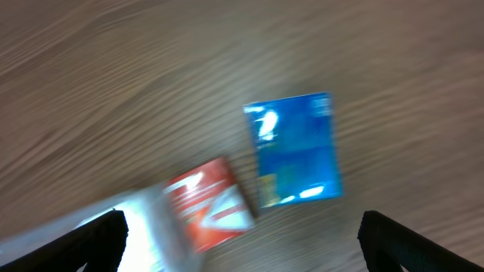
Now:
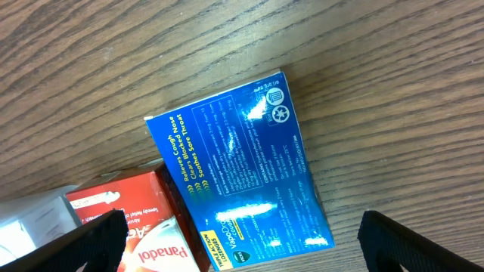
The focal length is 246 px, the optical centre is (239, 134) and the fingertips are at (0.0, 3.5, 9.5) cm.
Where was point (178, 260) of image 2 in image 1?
[238, 215]
